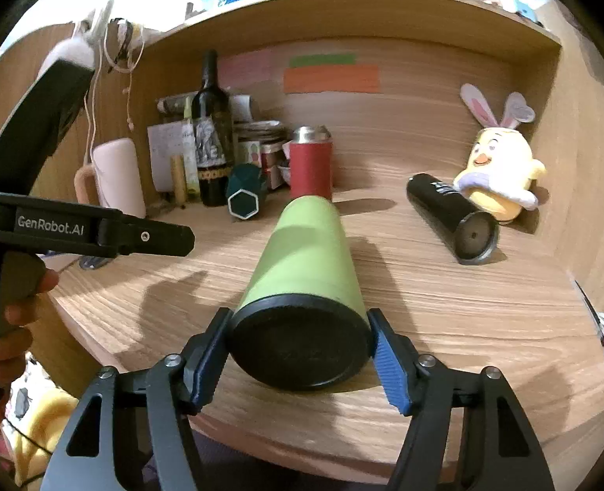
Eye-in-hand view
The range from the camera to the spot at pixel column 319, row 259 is 4.6 inches.
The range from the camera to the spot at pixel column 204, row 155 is 14.4 inches.
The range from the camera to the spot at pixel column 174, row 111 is 15.7 inches.
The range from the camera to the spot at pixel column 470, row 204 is 8.4 inches.
